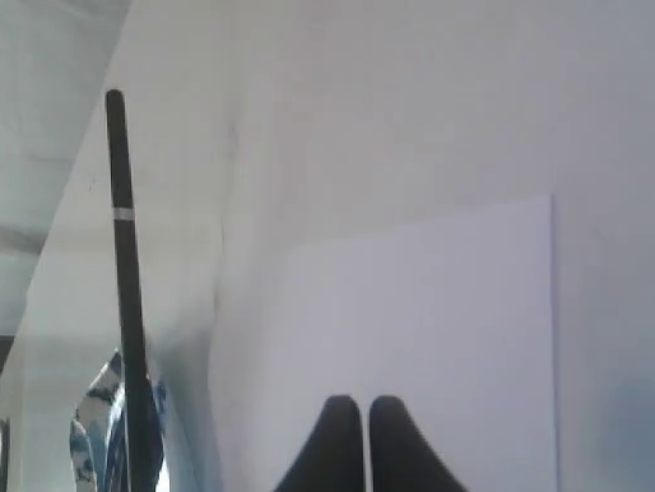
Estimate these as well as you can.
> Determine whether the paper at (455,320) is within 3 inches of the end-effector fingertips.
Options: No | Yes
Yes
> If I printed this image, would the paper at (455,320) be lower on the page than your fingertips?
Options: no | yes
no
